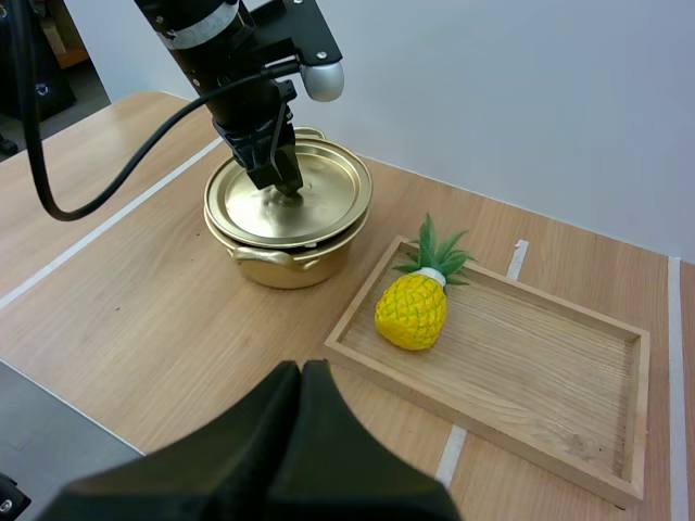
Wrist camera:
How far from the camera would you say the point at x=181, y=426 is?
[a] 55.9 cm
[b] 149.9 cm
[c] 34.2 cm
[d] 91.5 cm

[c] 34.2 cm

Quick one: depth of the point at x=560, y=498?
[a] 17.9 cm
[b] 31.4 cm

[b] 31.4 cm

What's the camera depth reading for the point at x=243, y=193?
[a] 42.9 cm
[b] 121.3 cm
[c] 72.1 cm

[a] 42.9 cm

